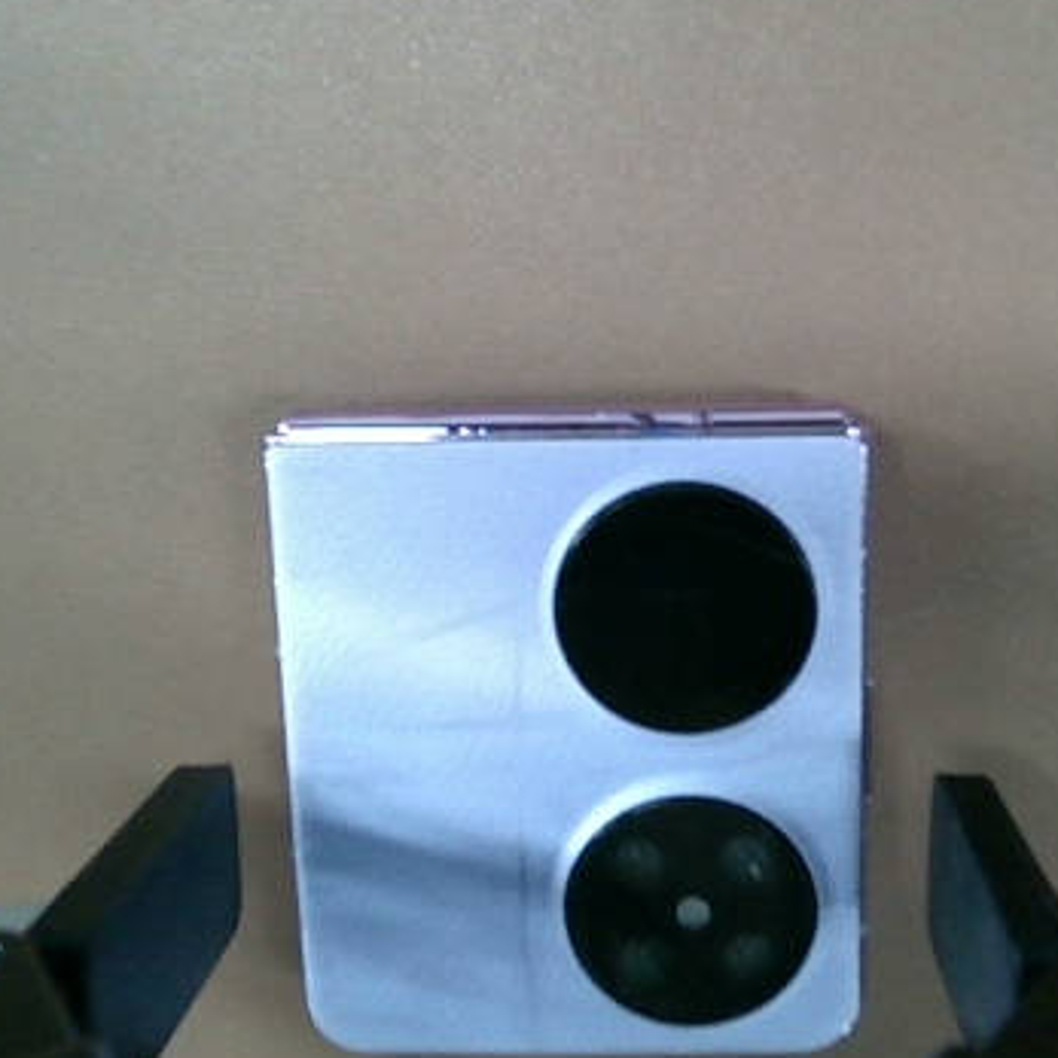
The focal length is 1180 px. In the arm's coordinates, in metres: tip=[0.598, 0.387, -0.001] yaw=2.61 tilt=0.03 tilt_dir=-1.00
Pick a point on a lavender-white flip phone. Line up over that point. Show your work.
Lavender-white flip phone: pixel (568, 727)
Spot straight below the gripper: (594, 803)
Error right in the picture ≈ -0.002 m
Error up in the picture ≈ 0.015 m
Picture right, in the arm's axes = (cos(yaw), sin(yaw)) = (cos(2.61), sin(2.61)) = (-0.862, 0.507)
Picture up, in the arm's axes = (-sin(yaw), cos(yaw)) = (-0.507, -0.862)
Move = error right × picture right + error up × picture up = -0.002 × (-0.862, 0.507) + 0.015 × (-0.507, -0.862) = (-0.006, -0.014) m
New position = tip + move = (0.598, 0.387) + (-0.006, -0.014) = (0.592, 0.373) m
Distance to move = √((-0.006)² + (-0.014)²) = 0.015 m
Lined up before moving (within 0.02 m)? 0.015 < 0.02, so yes
